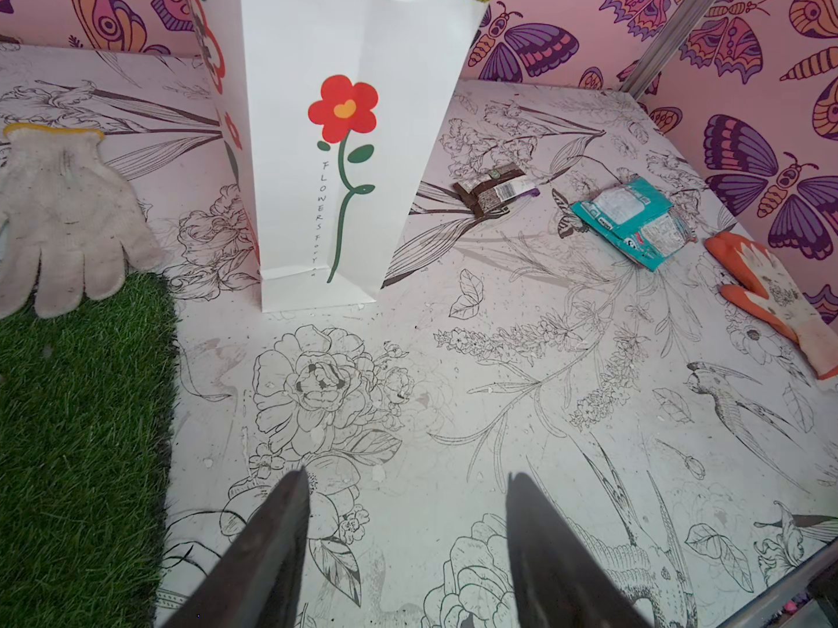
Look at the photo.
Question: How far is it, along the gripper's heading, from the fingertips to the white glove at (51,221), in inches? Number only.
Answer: 10.5

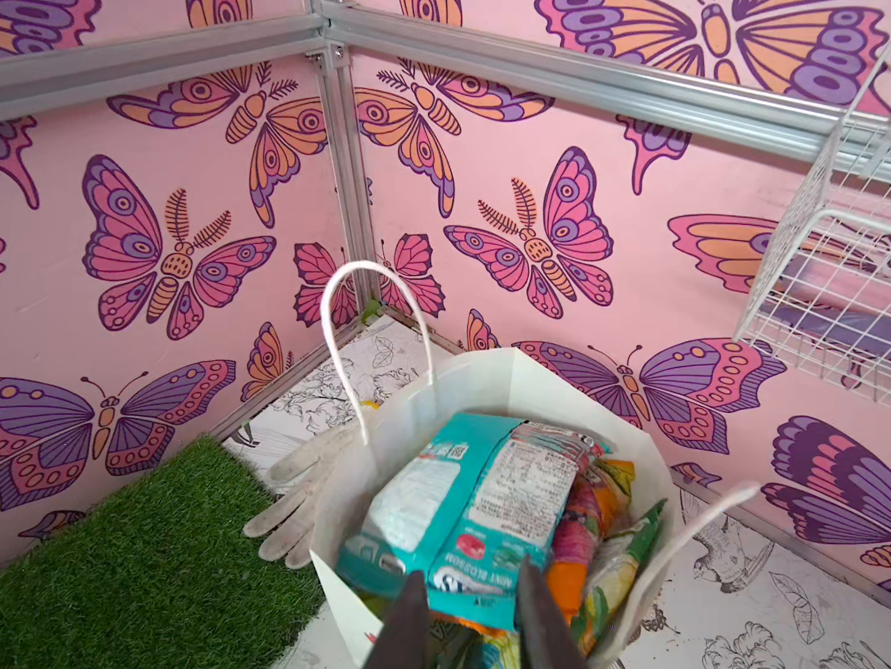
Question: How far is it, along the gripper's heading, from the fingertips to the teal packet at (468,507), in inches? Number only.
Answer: 4.6

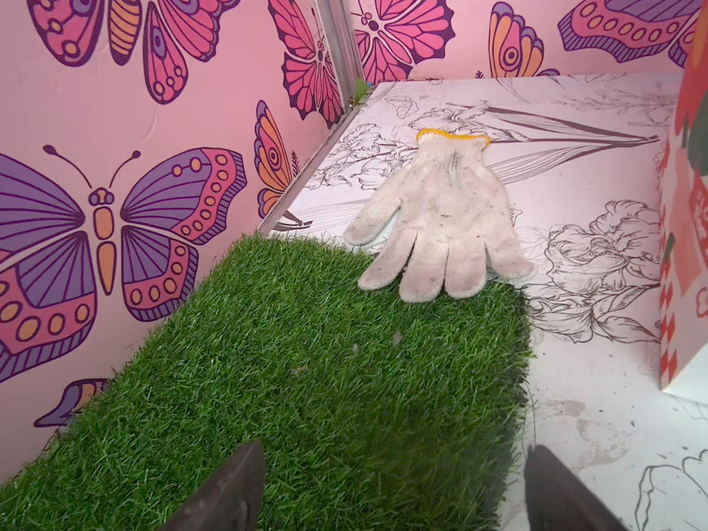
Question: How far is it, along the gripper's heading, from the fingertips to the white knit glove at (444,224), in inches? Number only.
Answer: 8.6

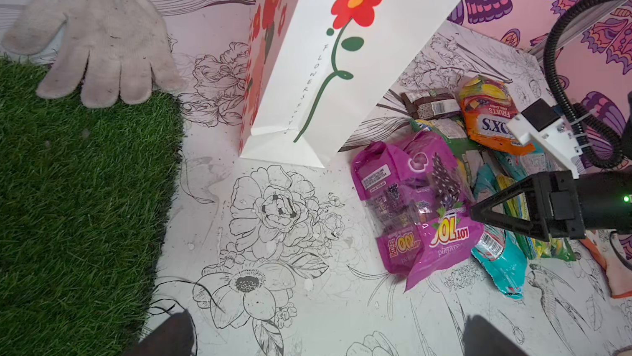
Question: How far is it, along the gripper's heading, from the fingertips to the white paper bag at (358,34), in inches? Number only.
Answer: 6.8

